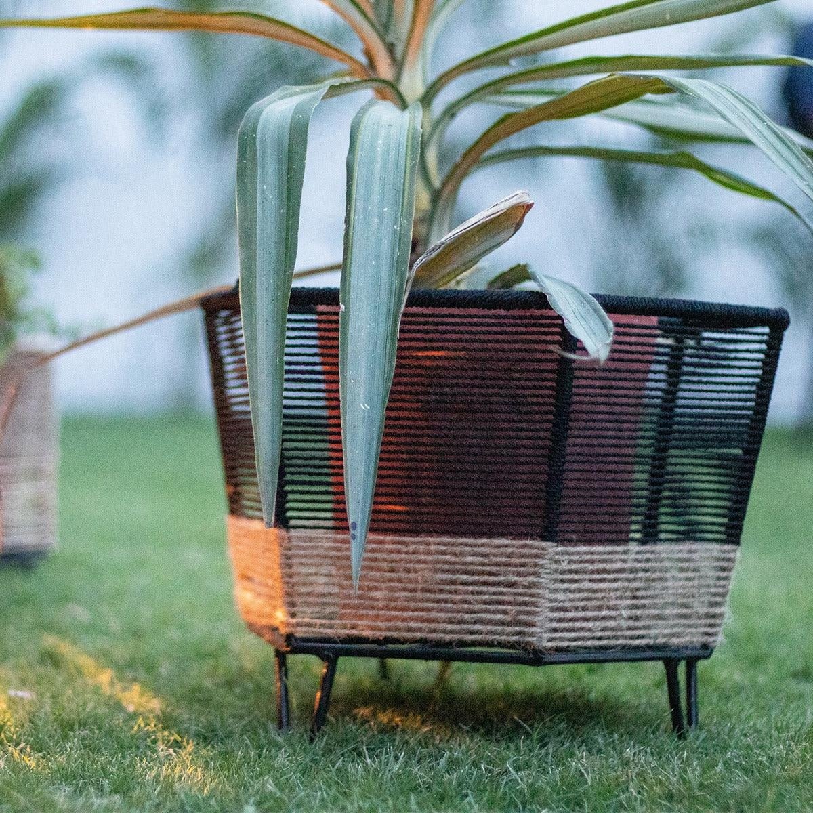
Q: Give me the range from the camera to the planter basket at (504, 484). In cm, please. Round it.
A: 117 cm
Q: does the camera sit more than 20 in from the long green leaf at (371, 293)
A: Yep
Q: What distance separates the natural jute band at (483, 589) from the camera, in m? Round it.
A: 1.18 m
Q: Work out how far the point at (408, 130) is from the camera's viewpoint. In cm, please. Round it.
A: 113 cm
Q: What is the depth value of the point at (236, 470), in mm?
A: 1313 mm
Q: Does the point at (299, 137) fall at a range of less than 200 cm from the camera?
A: Yep
